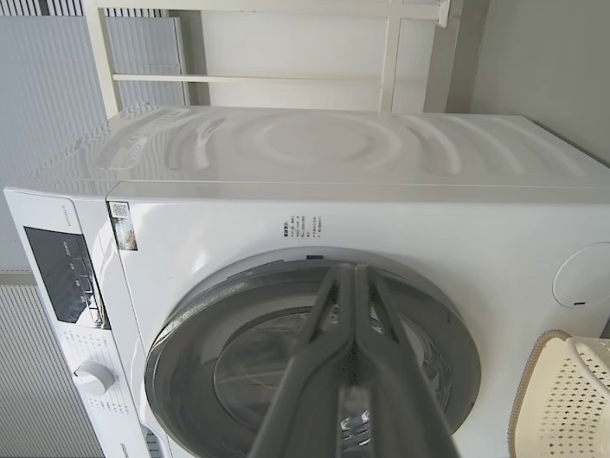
Compare the depth of the point at (x=155, y=96) and the white rack at (x=273, y=0); which is closer to the camera?
white rack at (x=273, y=0)
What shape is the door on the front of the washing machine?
The door is round.
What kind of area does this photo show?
It shows a laundry area with a front-loading washing machine.
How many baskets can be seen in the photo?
One basket
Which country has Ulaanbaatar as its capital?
Mongolia
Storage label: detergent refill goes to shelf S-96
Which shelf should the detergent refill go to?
Shelf S-96
Which of the point at (x=178, y=344) and the point at (x=37, y=74) is at the front, depth-wise?
point at (x=178, y=344)
